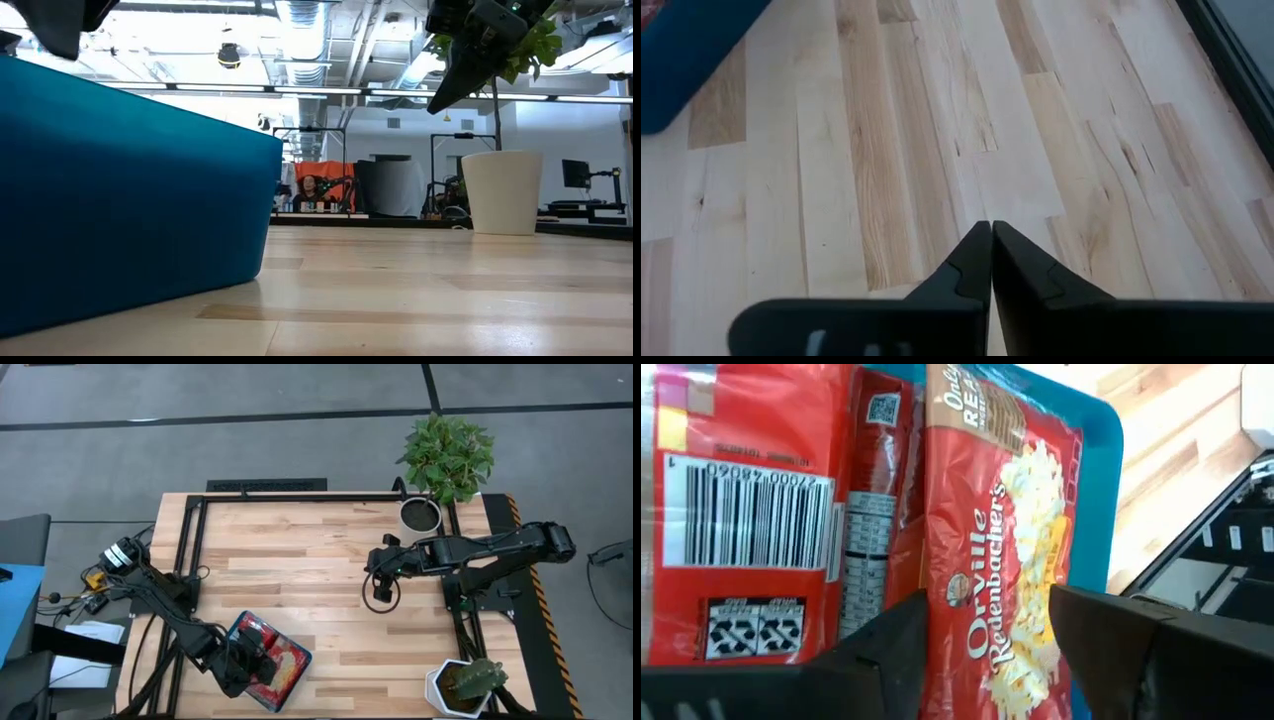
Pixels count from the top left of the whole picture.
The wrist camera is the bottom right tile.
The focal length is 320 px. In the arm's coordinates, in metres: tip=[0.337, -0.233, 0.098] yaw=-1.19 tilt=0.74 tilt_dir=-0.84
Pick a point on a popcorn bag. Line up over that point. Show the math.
Popcorn bag: pixel (1002, 552)
Spot straight below the gripper: (989, 601)
Gap right in the picture ≈ 0.005 m
Gap up in the picture ≈ 0.016 m
Picture right, in the arm's axes = (cos(yaw), sin(yaw)) = (cos(-1.19), sin(-1.19)) = (0.372, -0.928)
Picture up, in the arm's axes = (-sin(yaw), cos(yaw)) = (0.928, 0.372)
Move = gap right × picture right + gap up × picture up = 0.005 × (0.372, -0.928) + 0.016 × (0.928, 0.372) = (0.017, 0.001) m
New position = tip + move = (0.337, -0.233) + (0.017, 0.001) = (0.354, -0.232) m
Distance to move = √(0.017² + 0.001²) = 0.017 m
Lined up before the move (within 0.02 m)? 0.017 < 0.02, so yes
